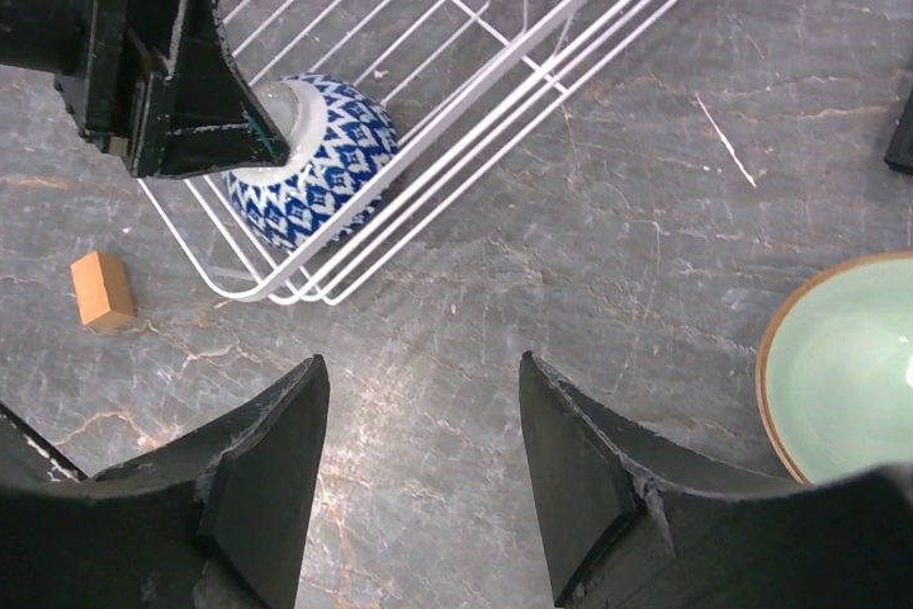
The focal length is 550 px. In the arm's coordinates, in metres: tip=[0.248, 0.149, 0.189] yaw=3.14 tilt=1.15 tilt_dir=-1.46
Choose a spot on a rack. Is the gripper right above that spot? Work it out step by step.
Rack: at (392, 56)
Where the gripper would land: (503, 410)
Offset right in the picture ≈ -0.070 m
Offset up in the picture ≈ 0.250 m
Picture right, in the arm's axes = (cos(yaw), sin(yaw)) = (cos(3.14), sin(3.14)) = (-1.000, 0.002)
Picture up, in the arm's axes = (-sin(yaw), cos(yaw)) = (-0.002, -1.000)
Move = offset right × picture right + offset up × picture up = -0.070 × (-1.000, 0.002) + 0.250 × (-0.002, -1.000) = (0.070, -0.250) m
New position = tip + move = (0.248, 0.149) + (0.070, -0.250) = (0.318, -0.101) m
Length of the move = √(0.070² + (-0.250)²) = 0.260 m
Lined up (within 0.02 m)? 0.260 ≥ 0.02, so no
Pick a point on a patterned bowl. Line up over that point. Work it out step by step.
Patterned bowl: at (287, 197)
Where the gripper would land: (503, 410)
Offset right in the picture ≈ -0.108 m
Offset up in the picture ≈ 0.114 m
Picture right, in the arm's axes = (cos(yaw), sin(yaw)) = (cos(3.14), sin(3.14)) = (-1.000, 0.002)
Picture up, in the arm's axes = (-sin(yaw), cos(yaw)) = (-0.002, -1.000)
Move = offset right × picture right + offset up × picture up = -0.108 × (-1.000, 0.002) + 0.114 × (-0.002, -1.000) = (0.108, -0.114) m
New position = tip + move = (0.248, 0.149) + (0.108, -0.114) = (0.356, 0.035) m
Length of the move = √(0.108² + (-0.114)²) = 0.157 m
Lined up already (within 0.02 m)? 0.157 ≥ 0.02, so no
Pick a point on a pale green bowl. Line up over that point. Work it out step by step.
Pale green bowl: at (862, 364)
Where the gripper would land: (503, 410)
Offset right in the picture ≈ 0.169 m
Offset up in the picture ≈ 0.014 m
Picture right, in the arm's axes = (cos(yaw), sin(yaw)) = (cos(3.14), sin(3.14)) = (-1.000, 0.002)
Picture up, in the arm's axes = (-sin(yaw), cos(yaw)) = (-0.002, -1.000)
Move = offset right × picture right + offset up × picture up = 0.169 × (-1.000, 0.002) + 0.014 × (-0.002, -1.000) = (-0.169, -0.014) m
New position = tip + move = (0.248, 0.149) + (-0.169, -0.014) = (0.079, 0.135) m
Length of the move = √((-0.169)² + (-0.014)²) = 0.170 m
Lined up already (within 0.02 m)? 0.170 ≥ 0.02, so no
